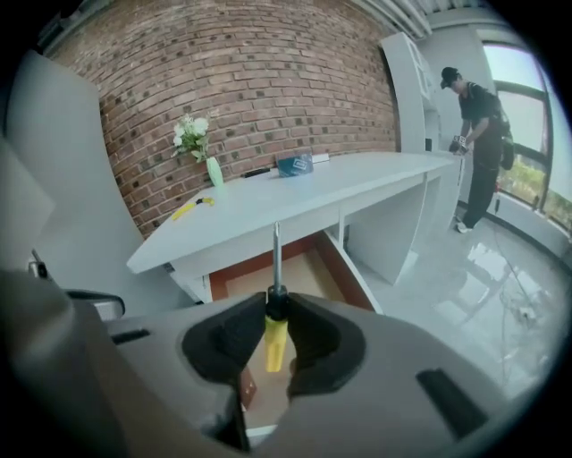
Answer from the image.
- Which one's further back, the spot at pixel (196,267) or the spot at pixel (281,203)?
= spot at pixel (196,267)
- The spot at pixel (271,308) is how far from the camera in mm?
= 105
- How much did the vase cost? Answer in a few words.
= Can't tell from the photo.
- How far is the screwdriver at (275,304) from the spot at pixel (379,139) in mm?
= 1396
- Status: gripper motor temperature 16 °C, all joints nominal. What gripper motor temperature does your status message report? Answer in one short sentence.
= The gripper motor temperature is 16 °C.
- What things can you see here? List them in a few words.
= Desk, open drawer, screwdriver, flowers, vase, person, window
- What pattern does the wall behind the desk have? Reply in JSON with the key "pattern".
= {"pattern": "brick"}
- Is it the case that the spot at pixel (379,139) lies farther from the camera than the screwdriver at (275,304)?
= Yes.
